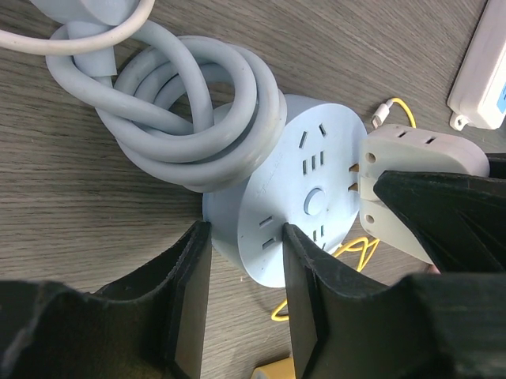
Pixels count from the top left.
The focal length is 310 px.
Which way should I push the pale blue round socket hub to get it farther from the white rectangular plug: left or right, from the camera's view? Answer: left
Copying the photo's arrangement of the white rectangular plug and the pale blue round socket hub onto a shelf, which side would the white rectangular plug occupy, left or right? Answer: right
